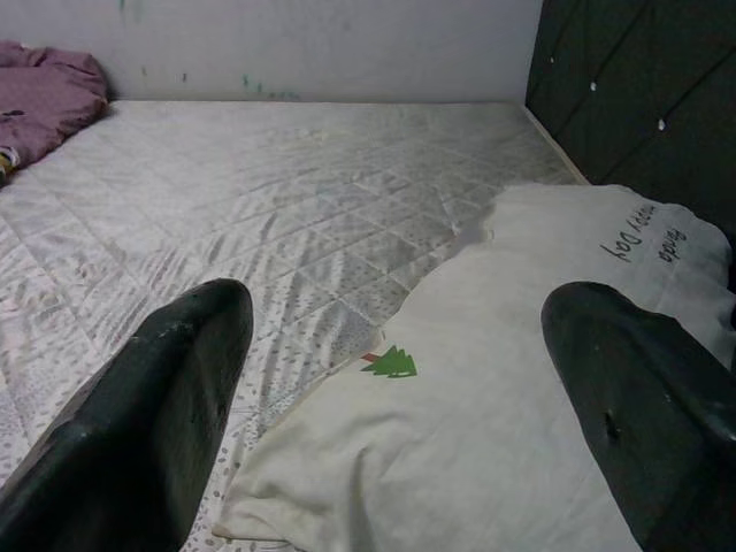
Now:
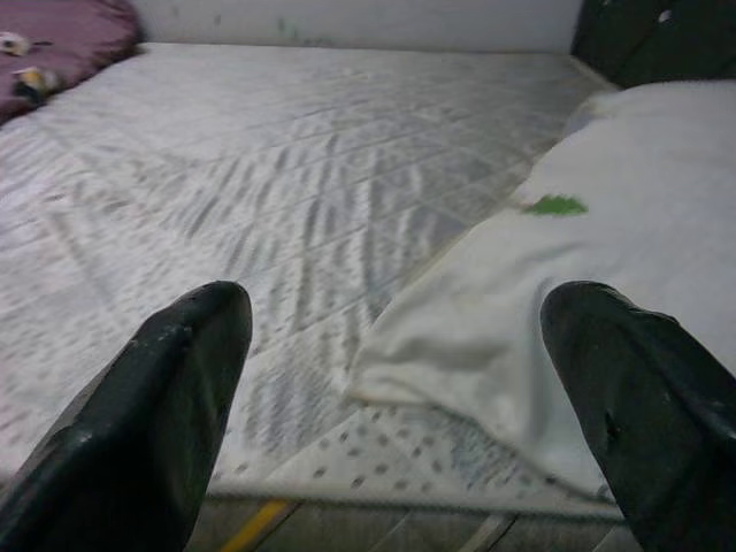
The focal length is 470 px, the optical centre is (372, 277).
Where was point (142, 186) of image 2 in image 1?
[80, 286]
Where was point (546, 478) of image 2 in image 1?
out of view
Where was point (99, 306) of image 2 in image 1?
[15, 431]
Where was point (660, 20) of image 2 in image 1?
[591, 88]
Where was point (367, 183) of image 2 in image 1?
[289, 277]
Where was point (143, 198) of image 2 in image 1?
[79, 300]
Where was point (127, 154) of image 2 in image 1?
[74, 246]
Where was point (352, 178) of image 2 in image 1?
[277, 271]
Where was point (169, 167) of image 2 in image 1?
[110, 261]
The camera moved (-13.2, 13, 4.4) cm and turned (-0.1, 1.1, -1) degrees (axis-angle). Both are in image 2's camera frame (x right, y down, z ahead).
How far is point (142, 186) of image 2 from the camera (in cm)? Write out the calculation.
Match in image 1: (80, 286)
Lens distortion: small
With the camera's turn undone = (80, 286) rotated by (0.1, -1.1, 1) degrees = (67, 280)
Parallax in y = 280 − 186 = 94 px
Pixels from centre = 280 − 277 = 3 px
Depth = (focal length × move down − pixels from centre × move ahead) / parallax = (470 × 13 − 3 × 4.4) / 94 = (6110 − 13.2) / 94 = 6096.8 / 94 = 64.9 cm
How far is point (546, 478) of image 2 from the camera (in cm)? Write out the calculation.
Match in image 1: out of view, so can't triangulate
Depth ≈ 32.3 cm
